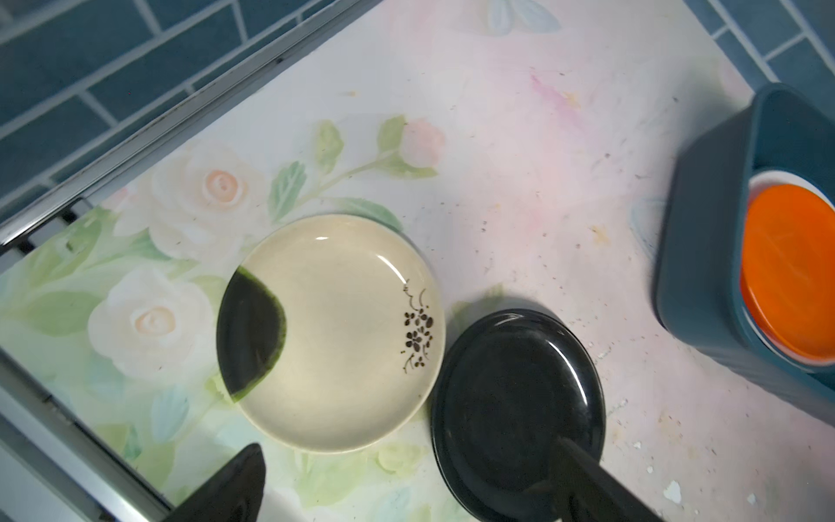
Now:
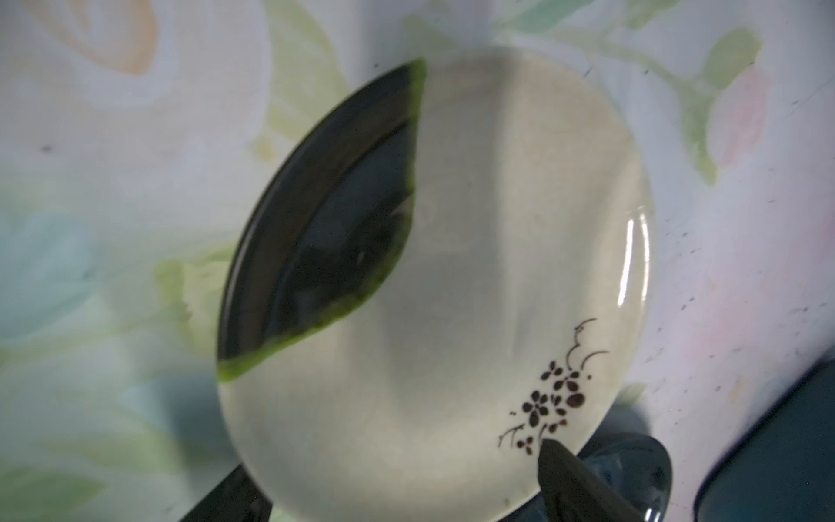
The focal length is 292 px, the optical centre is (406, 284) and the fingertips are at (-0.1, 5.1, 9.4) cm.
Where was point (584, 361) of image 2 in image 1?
[420, 301]
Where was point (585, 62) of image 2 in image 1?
[318, 201]
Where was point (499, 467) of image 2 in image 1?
[411, 382]
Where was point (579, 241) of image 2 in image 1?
[369, 255]
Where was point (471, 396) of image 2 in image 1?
[366, 355]
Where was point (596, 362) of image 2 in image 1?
[425, 297]
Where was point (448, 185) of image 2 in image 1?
[286, 283]
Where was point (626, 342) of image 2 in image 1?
[428, 279]
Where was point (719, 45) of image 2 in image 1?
[379, 134]
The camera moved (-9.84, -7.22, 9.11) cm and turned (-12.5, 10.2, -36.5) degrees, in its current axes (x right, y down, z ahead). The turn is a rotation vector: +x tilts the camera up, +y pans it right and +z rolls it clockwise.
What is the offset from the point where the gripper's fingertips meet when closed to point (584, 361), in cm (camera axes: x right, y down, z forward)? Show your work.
In image 1: (420, 301)
Lens distortion: small
Corrected for the turn = (420, 301) rotated by (12.5, -10.2, 36.5) degrees = (378, 230)
Shift in x = 378 - 584 = -206 px
Pixels from centre = 378 - 406 = -28 px
Depth = (focal length * move right - pixels from centre * move ahead) / shift = (292 * (-9.84) - (-28) * 9.11) / (-206) = (-2873.28 - (-255.08)) / (-206) = -2618.2 / (-206) = 12.7 cm
Right of the camera: about 7.8 cm
Down from the camera: about 3.1 cm
Offset = (right, down, depth) - fingertips = (7.8, 3.1, 12.7) - (-0.1, 5.1, 9.4) = (7.9, -2.0, 3.3) cm
If I closed now, would that point be between the fingertips? no
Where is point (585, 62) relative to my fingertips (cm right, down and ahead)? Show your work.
In image 1: (318, 201)
Lens distortion: small
Corrected for the turn = (318, 201) rotated by (12.5, -10.2, 36.5) degrees = (350, 61)
Shift in x = 350 - 585 = -235 px
Pixels from centre = 350 - 406 = -56 px
Depth = (focal length * move right - pixels from centre * move ahead) / shift = (292 * (-9.84) - (-56) * 9.11) / (-235) = (-2873.28 - (-510.16)) / (-235) = -2363.12 / (-235) = 10.1 cm
Right of the camera: about 6.2 cm
Down from the camera: about -7.2 cm
Offset = (right, down, depth) - fingertips = (6.2, -7.2, 10.1) - (-0.1, 5.1, 9.4) = (6.3, -12.3, 0.7) cm
If I closed now, would that point be between the fingertips? no
